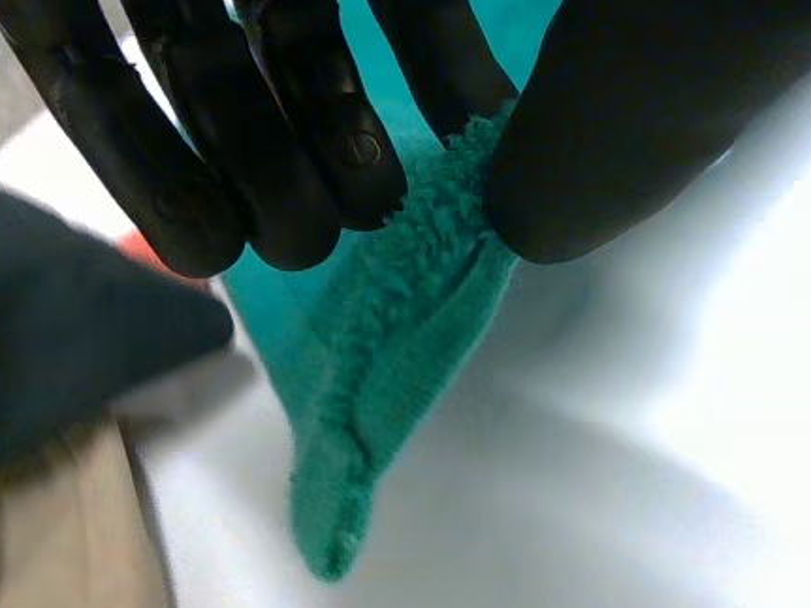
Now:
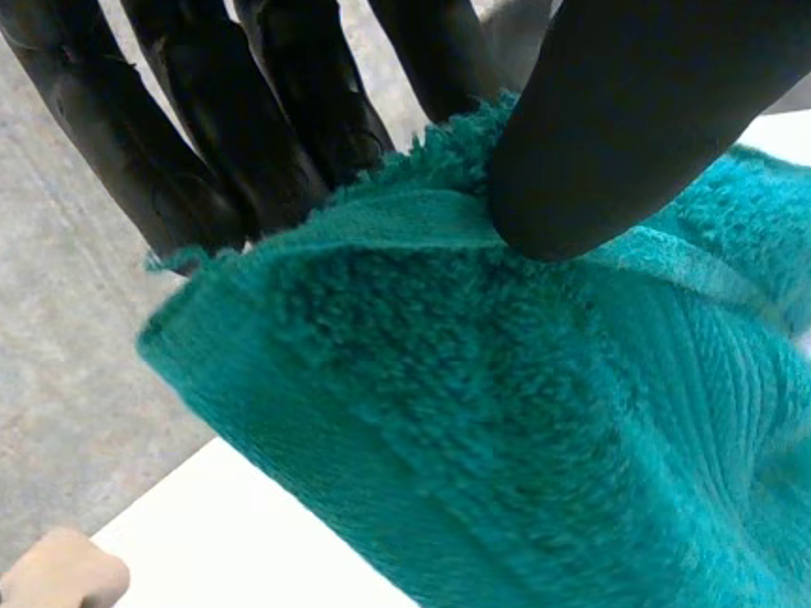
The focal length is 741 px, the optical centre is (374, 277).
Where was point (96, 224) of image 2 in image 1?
out of view
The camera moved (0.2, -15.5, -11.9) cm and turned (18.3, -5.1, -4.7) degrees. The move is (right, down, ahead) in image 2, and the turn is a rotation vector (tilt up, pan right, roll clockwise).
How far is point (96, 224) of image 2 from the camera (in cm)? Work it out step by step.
Match in image 1: out of view, so can't triangulate
Estimated depth ≈ 72.2 cm
